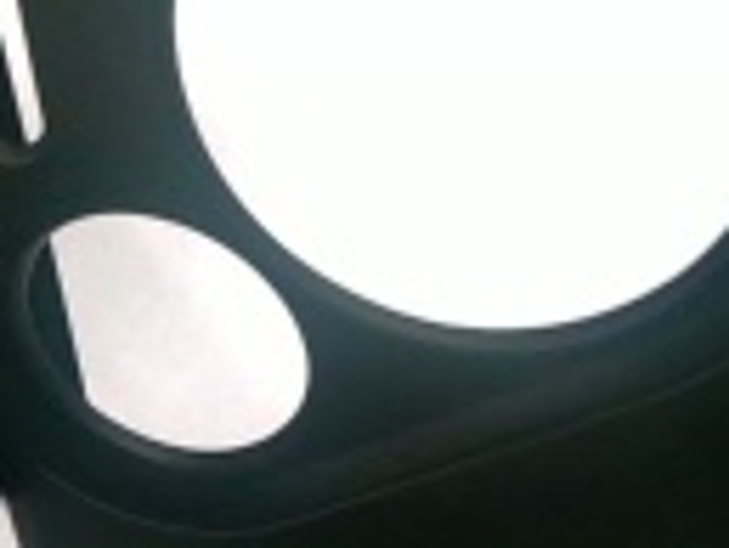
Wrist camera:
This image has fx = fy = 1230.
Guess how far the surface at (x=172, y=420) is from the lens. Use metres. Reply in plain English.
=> 0.273 metres from the camera.
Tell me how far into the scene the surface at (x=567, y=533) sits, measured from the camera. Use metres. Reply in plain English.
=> Roughly 0.080 metres.
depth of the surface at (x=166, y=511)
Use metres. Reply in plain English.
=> Approximately 0.084 metres.
